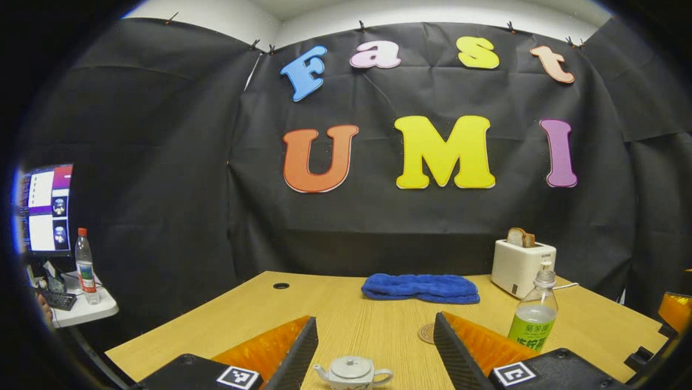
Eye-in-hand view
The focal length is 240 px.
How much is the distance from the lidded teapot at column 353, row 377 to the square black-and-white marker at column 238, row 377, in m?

I get 0.205m.

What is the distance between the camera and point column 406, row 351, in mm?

316mm, roughly.

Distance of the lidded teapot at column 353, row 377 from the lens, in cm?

Approximately 18.5cm.

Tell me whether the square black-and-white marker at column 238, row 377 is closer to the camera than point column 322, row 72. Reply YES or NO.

YES

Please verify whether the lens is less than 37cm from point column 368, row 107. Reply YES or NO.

NO

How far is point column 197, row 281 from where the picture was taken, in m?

It's 0.743m away.

